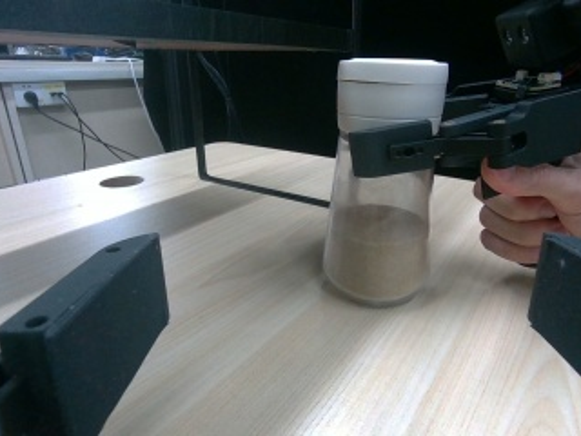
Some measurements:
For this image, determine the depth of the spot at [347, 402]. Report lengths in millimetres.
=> 177
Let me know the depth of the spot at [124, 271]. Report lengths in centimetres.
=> 7.9
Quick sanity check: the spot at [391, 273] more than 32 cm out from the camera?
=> Nope
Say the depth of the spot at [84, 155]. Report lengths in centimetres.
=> 164.9
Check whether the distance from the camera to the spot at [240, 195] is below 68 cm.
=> Yep
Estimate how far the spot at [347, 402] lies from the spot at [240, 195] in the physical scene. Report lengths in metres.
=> 0.306
